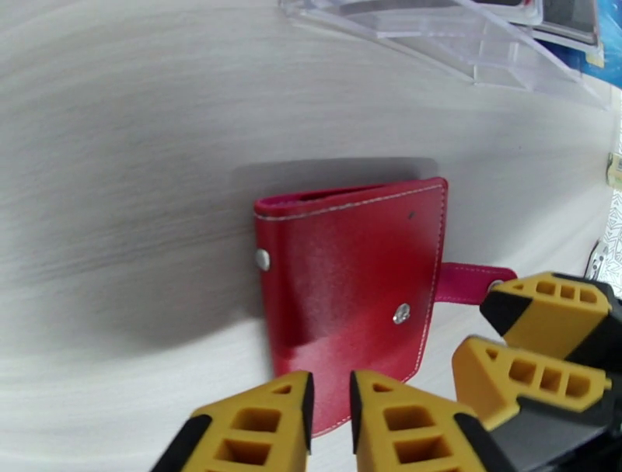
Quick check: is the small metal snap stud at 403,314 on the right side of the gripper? Yes.
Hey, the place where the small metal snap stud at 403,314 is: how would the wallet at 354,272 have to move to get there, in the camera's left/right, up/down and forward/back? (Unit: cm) Right: 2.2 cm, down: 2.0 cm, forward: 2.1 cm.
